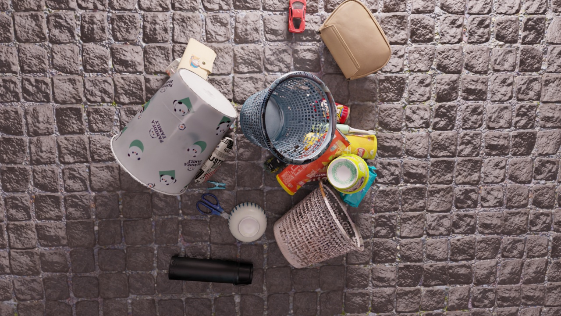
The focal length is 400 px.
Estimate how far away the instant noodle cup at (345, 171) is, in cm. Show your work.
Opposite edges: (326, 173), (368, 173)
Real size ≈ 11.2 cm
Apparent size = 368 − 326 = 42 px
Depth = focal length × real size / apparent size = 400 × 11.2 / 42 = 106.7 cm
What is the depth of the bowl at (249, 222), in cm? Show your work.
Opposite edges: (247, 202), (247, 242)
Real size ≈ 11.6 cm
Apparent size = 242 − 202 = 40 px
Depth = focal length × real size / apparent size = 400 × 11.6 / 40 = 116.0 cm
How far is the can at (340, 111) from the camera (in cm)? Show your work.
Opposite edges: (320, 105), (349, 115)
Real size ≈ 8.6 cm
Apparent size = √((349 − 320)² + (115 − 105)²) = 31 px
Depth = focal length × real size / apparent size = 400 × 8.6 / 31 = 111.0 cm
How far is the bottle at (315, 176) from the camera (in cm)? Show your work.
Opposite edges: (282, 171), (327, 165)
Real size ≈ 13.2 cm
Apparent size = √((327 − 282)² + (171 − 165)²) = 45 px
Depth = focal length × real size / apparent size = 400 × 13.2 / 45 = 117.3 cm
